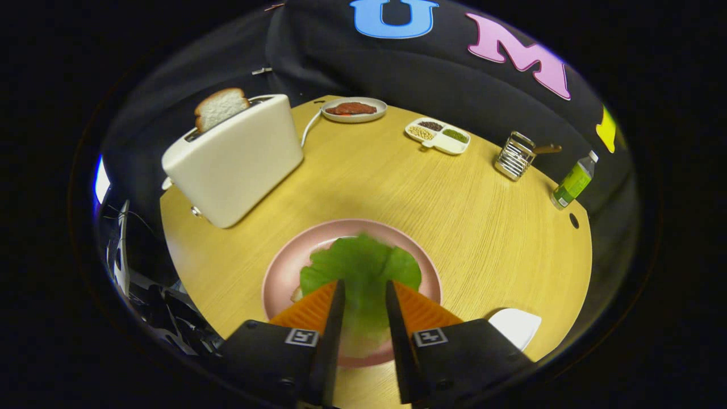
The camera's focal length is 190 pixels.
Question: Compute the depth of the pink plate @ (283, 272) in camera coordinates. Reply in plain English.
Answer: In this image, the depth of the pink plate @ (283, 272) is roughly 198mm.

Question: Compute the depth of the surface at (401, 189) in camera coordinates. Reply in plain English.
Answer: In this image, the depth of the surface at (401, 189) is roughly 302mm.

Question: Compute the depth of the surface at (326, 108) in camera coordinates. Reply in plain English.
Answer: In this image, the depth of the surface at (326, 108) is roughly 488mm.

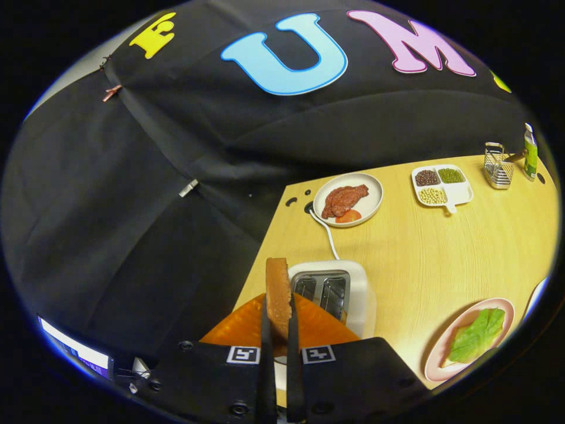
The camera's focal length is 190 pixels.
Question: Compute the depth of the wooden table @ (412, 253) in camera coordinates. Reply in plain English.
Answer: In this image, the depth of the wooden table @ (412, 253) is roughly 321mm.

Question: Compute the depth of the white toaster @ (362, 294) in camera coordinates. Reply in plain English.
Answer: In this image, the depth of the white toaster @ (362, 294) is roughly 185mm.

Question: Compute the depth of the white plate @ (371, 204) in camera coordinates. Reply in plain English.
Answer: In this image, the depth of the white plate @ (371, 204) is roughly 469mm.

